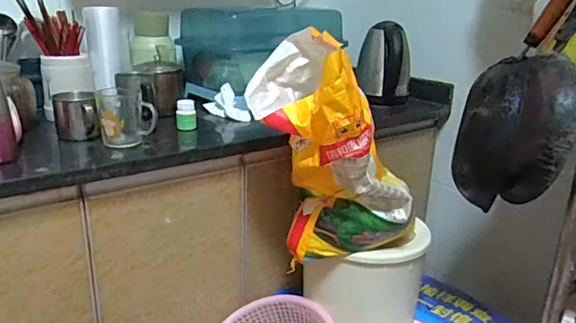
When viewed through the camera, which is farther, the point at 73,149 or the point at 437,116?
the point at 437,116

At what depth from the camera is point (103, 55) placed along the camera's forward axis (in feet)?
3.872

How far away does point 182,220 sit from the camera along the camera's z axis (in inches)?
40.24

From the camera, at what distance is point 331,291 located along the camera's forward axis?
111.7 cm

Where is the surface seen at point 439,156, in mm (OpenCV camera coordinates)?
(472, -15, 1510)

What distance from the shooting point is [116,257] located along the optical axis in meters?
0.962

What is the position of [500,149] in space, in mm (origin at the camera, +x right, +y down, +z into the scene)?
(368, -22, 838)

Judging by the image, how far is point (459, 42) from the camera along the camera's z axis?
1.438 meters

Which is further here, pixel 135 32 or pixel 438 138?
pixel 438 138

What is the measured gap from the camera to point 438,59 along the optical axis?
1.550 meters

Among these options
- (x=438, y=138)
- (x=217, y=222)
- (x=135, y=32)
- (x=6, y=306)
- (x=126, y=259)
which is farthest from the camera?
(x=438, y=138)

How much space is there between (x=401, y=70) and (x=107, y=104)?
736 mm

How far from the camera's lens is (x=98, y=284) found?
0.952m

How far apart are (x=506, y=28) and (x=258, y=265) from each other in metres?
0.813

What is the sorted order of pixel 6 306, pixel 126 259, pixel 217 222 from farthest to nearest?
1. pixel 217 222
2. pixel 126 259
3. pixel 6 306

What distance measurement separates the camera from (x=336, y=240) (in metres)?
0.990

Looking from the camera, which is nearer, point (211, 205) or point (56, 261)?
point (56, 261)

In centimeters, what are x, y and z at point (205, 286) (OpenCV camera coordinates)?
(-19.0, 28.9, 112.1)

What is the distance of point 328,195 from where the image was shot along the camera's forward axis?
101.2cm

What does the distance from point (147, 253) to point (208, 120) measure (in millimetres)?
423

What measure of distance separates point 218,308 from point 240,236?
0.618 ft

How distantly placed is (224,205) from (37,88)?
516 millimetres

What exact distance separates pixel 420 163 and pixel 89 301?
1005 millimetres
